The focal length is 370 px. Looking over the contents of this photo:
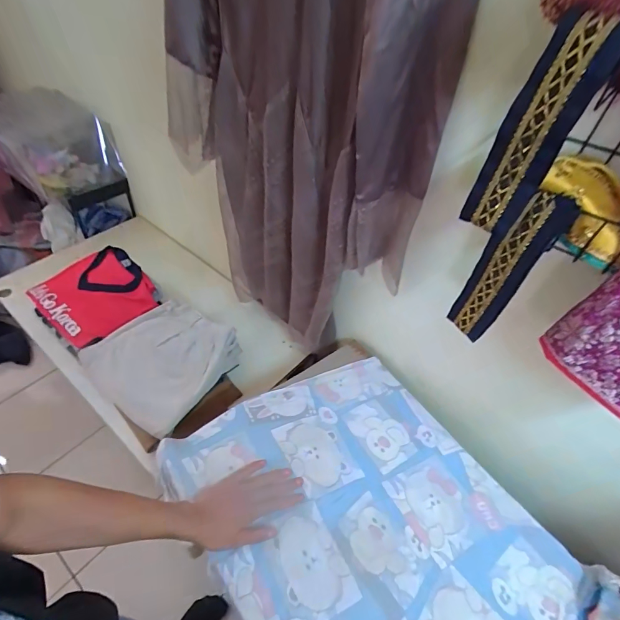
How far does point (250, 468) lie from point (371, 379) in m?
0.31

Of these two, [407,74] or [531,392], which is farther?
[531,392]

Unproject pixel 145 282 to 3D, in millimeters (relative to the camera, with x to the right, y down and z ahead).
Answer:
(-427, -69, 952)

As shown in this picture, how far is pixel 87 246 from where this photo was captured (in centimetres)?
124.7

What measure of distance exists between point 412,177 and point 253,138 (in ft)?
1.12

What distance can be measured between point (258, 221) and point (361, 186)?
306mm

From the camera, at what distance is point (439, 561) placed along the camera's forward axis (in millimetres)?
575

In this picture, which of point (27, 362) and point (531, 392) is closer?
point (531, 392)

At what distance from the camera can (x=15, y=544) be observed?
34.9cm

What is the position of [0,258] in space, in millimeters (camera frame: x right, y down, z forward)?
(-1556, -257, 1835)

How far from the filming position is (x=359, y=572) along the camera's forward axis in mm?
551

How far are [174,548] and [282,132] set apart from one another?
1307mm

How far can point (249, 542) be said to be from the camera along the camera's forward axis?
54.9 centimetres

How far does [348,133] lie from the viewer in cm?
53.4

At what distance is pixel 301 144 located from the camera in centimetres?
59.6

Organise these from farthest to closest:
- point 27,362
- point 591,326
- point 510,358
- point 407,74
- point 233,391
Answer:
point 27,362, point 233,391, point 510,358, point 407,74, point 591,326

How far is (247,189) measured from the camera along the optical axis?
0.87 meters

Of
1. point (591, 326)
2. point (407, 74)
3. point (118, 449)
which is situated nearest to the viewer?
point (591, 326)

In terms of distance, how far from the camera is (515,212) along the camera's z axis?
36.8 centimetres

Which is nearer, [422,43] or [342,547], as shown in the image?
[422,43]

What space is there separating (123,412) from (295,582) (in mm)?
488

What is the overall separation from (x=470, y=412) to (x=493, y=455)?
0.373 feet

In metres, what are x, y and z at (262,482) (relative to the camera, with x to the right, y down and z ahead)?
(-0.083, 0.302, 0.629)
